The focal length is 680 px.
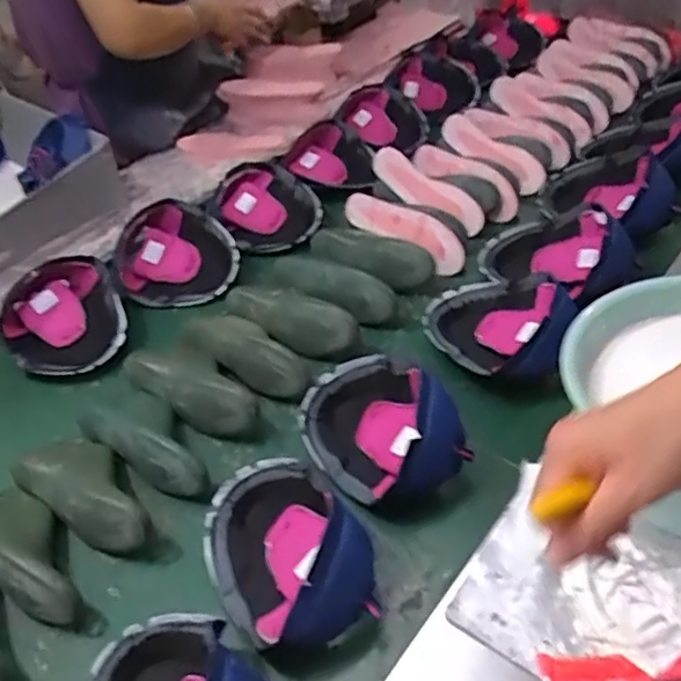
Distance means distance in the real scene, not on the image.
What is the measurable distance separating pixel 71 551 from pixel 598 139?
45.48 inches

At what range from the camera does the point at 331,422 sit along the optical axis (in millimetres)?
848

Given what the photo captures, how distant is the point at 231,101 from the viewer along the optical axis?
4.439ft

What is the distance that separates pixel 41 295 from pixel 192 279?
225 millimetres

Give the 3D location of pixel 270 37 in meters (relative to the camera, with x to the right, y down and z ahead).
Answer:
(-0.150, -0.647, 1.444)

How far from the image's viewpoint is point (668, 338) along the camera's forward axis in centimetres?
77.7

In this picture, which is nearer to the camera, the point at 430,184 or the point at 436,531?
the point at 436,531

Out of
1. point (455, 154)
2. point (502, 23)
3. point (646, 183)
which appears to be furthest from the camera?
point (502, 23)

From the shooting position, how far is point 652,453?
0.368 metres

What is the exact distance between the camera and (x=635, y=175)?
1086 millimetres

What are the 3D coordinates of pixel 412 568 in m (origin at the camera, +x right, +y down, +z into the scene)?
(0.077, 0.241, 0.717)

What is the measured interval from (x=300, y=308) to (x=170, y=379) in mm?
205

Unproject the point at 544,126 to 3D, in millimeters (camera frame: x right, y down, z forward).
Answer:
(388, -406, 1284)

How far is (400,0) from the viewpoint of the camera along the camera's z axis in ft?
6.189

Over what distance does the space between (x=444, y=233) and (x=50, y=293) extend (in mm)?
602

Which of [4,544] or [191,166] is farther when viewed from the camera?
[191,166]

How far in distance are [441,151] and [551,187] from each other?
0.206 metres

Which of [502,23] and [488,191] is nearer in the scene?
[488,191]

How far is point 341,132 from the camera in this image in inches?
51.84

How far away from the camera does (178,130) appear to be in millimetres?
1337

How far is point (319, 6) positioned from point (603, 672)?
152.0cm

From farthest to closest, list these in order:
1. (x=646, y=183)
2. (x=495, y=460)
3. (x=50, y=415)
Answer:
(x=646, y=183), (x=50, y=415), (x=495, y=460)

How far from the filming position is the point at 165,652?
0.636 meters
